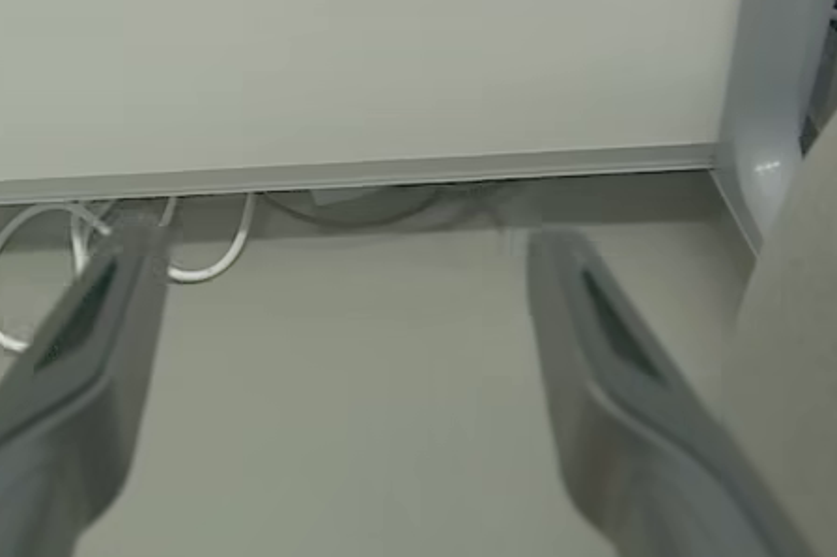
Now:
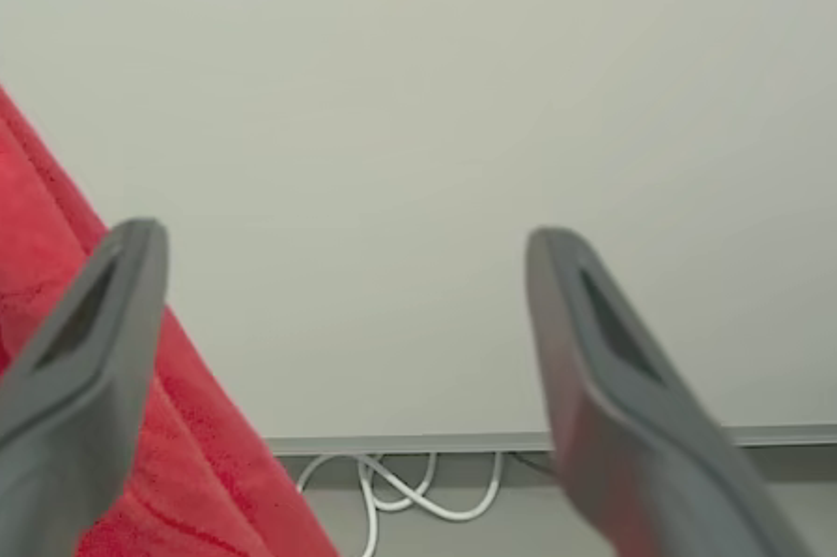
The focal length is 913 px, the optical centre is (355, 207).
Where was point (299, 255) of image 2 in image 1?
out of view
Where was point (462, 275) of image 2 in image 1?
out of view
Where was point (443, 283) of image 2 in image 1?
out of view
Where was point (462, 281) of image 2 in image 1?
out of view
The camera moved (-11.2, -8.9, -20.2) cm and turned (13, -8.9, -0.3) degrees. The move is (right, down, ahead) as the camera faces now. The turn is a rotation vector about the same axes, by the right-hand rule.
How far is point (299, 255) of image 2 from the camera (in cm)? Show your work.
In image 1: out of view, so can't triangulate
Depth by eye ≈ 76.5 cm
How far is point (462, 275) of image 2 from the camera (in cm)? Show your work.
In image 1: out of view, so can't triangulate
Depth by eye ≈ 74.8 cm
